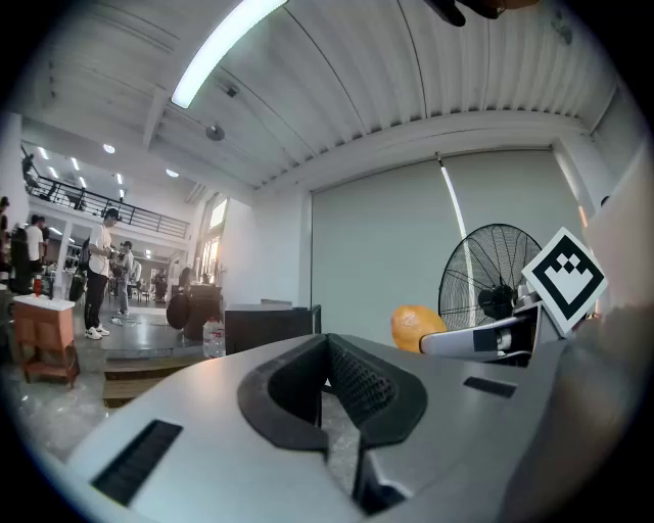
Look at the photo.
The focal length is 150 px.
viewer distance to the spot at (381, 291) = 1.66 m
the fridge at (268, 325) depth (from camera) = 0.73 m
camera range to the food at (417, 327) = 0.17 m
d(the fridge at (268, 325), the food at (417, 327)) = 0.74 m
the spot at (415, 297) range from camera = 1.47 m
